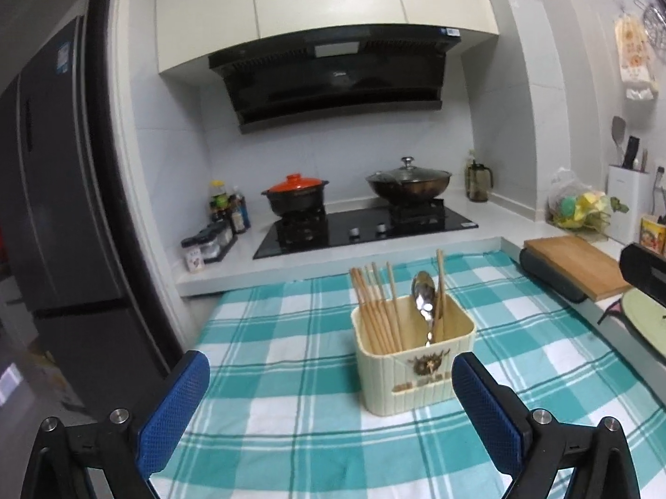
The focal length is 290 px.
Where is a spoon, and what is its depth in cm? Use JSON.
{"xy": [424, 289], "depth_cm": 42.7}
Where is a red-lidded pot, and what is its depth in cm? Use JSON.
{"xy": [301, 193], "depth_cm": 95.7}
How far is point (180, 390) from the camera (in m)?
0.084
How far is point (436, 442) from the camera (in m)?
0.320
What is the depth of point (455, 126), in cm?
115.1
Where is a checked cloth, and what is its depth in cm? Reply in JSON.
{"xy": [282, 474], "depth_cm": 31.1}
